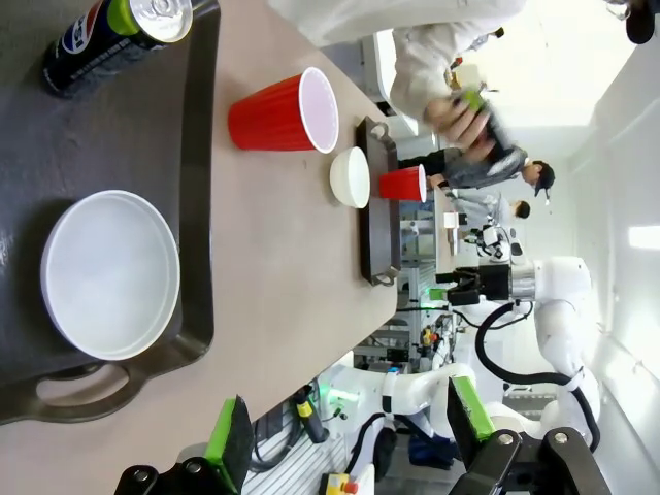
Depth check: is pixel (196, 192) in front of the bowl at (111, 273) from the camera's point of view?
No
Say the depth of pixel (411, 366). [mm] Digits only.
2485
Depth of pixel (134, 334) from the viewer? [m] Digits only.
0.245
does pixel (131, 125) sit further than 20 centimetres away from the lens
Yes
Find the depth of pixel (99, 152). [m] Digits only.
0.251
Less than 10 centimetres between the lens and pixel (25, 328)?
No
